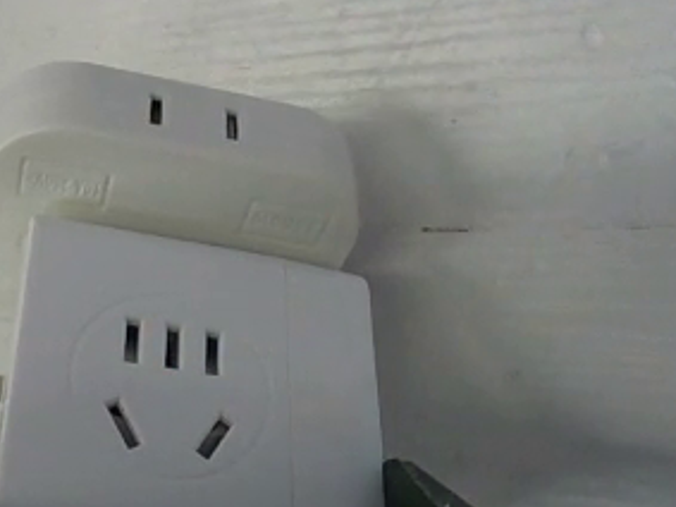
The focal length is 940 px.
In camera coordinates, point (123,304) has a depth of 0.139 m.
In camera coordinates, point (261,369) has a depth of 0.142 m.
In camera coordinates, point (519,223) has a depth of 0.172 m.
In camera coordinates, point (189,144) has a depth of 0.148 m.
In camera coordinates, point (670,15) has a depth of 0.158 m.
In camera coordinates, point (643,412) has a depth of 0.165 m.
